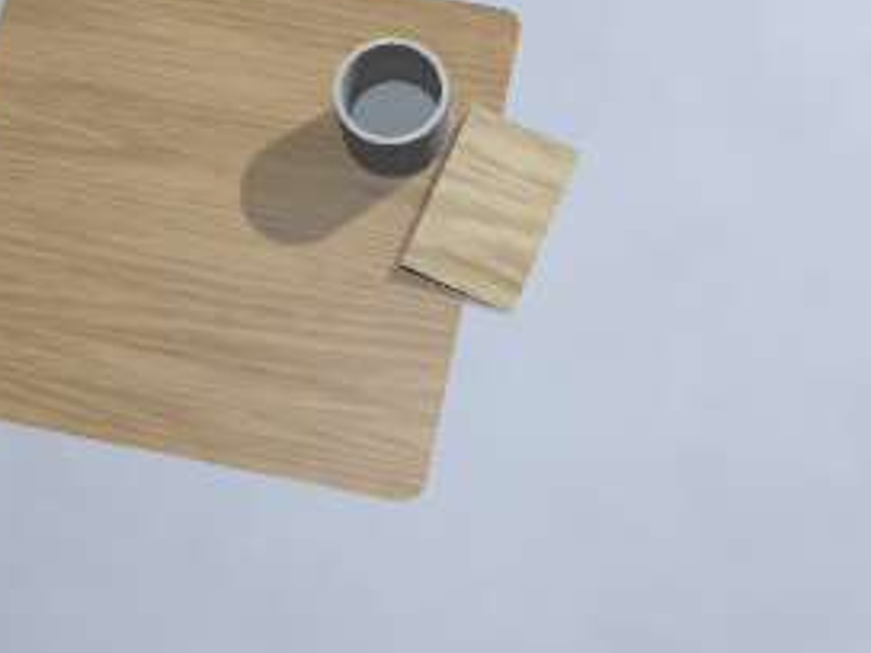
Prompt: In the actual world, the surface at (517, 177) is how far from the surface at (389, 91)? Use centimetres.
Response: 8

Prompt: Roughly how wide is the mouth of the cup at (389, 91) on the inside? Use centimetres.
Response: 5

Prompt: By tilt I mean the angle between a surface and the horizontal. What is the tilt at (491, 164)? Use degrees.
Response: 9

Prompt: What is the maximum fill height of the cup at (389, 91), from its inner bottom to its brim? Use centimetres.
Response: 5

